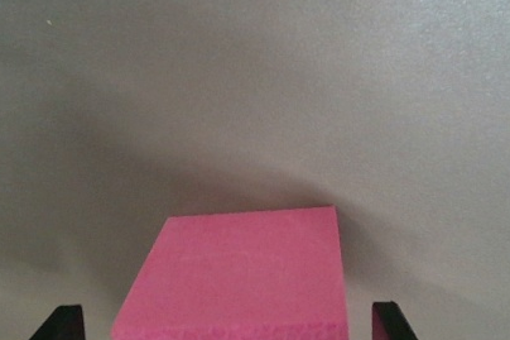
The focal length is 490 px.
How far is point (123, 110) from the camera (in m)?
0.17
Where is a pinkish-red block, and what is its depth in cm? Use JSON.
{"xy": [231, 330], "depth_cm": 11.8}
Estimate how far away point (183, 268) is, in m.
0.14
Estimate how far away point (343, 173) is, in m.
0.17
